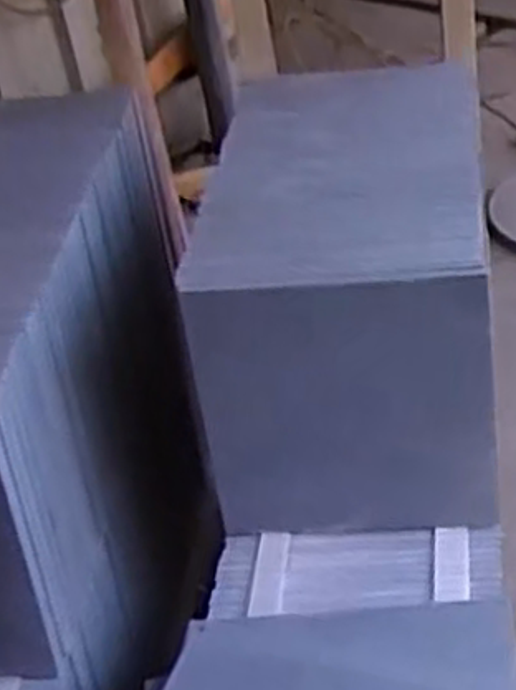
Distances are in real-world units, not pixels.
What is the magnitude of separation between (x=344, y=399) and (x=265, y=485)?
0.436 ft

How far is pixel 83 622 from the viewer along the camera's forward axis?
120.2 centimetres

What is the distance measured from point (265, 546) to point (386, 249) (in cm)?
35.8

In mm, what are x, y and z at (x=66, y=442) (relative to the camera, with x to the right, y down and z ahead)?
(-199, 102, 1179)

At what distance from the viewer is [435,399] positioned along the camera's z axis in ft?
3.82

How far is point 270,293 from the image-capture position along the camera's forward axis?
1103 mm

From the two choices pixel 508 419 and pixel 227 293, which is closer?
pixel 227 293

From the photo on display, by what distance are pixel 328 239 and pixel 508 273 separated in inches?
52.77

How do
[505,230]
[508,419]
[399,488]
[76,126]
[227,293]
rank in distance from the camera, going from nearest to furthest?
[227,293]
[399,488]
[76,126]
[508,419]
[505,230]

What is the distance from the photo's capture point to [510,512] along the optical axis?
1.80 m

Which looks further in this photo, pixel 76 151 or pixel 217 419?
pixel 76 151

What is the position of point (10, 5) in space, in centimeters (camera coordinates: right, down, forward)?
(-56.8, -78.3, 256.4)

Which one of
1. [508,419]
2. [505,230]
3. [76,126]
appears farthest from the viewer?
[505,230]

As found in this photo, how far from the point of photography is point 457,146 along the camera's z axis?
3.830ft

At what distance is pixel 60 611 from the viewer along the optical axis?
3.751 feet

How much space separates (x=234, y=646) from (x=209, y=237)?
43.3cm

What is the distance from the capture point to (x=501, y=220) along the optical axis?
2439 mm

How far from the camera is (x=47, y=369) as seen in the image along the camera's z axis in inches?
45.00

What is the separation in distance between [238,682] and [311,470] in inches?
12.48

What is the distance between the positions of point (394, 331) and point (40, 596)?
0.44 metres

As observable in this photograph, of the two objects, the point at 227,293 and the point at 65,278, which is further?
the point at 65,278

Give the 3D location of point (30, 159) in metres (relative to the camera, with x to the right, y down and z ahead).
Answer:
(-0.264, -0.216, 1.301)

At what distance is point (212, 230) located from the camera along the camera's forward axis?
1197 millimetres
